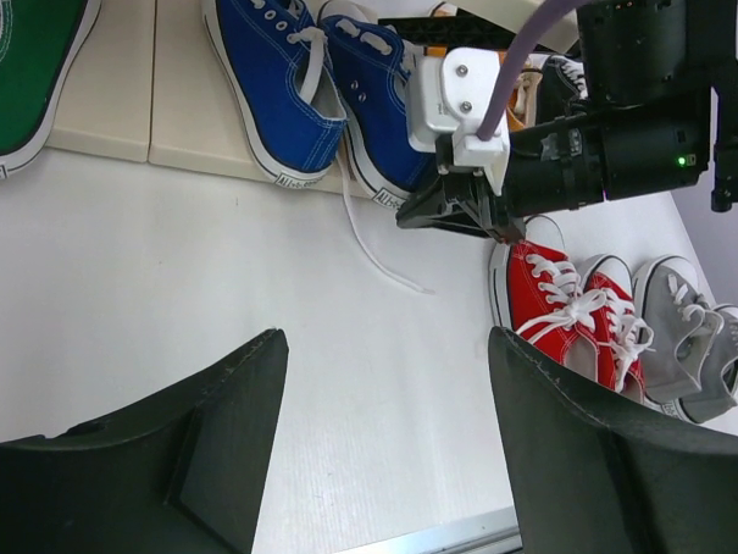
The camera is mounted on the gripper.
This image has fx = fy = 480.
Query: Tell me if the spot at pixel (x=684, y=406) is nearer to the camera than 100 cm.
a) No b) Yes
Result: b) Yes
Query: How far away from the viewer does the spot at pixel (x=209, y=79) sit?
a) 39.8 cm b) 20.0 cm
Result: a) 39.8 cm
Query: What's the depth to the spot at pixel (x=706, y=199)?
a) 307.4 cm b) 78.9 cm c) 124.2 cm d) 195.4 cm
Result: b) 78.9 cm
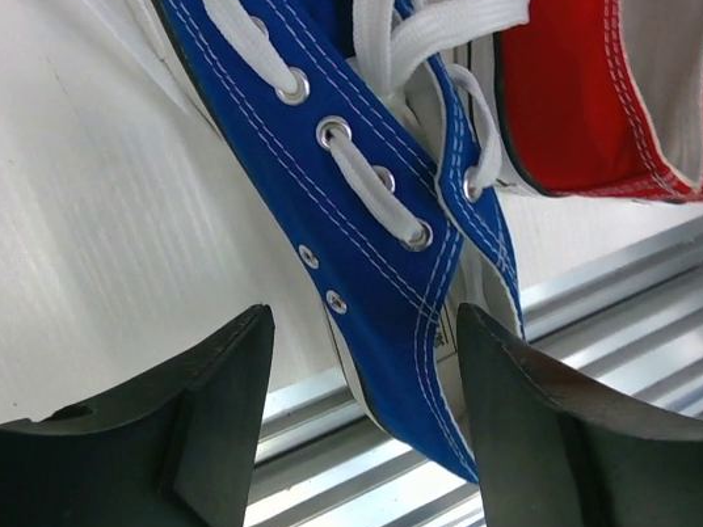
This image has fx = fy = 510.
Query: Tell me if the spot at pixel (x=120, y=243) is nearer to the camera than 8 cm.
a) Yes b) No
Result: b) No
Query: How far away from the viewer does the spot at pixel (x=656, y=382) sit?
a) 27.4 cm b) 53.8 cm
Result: a) 27.4 cm
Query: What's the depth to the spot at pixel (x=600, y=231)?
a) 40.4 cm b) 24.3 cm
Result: b) 24.3 cm
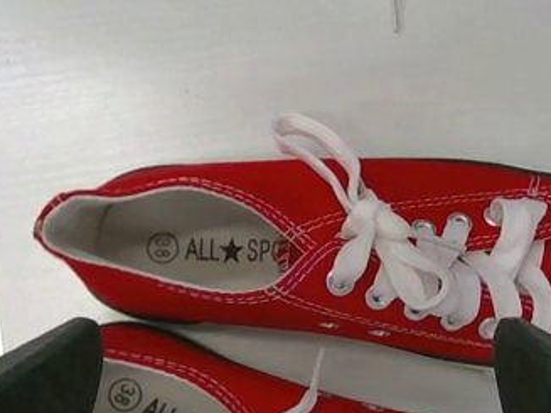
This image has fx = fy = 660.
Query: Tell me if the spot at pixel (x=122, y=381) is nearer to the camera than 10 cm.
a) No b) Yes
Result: a) No
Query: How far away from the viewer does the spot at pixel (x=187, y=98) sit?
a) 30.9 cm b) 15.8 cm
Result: a) 30.9 cm
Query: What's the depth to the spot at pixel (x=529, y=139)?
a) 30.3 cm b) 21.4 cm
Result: a) 30.3 cm
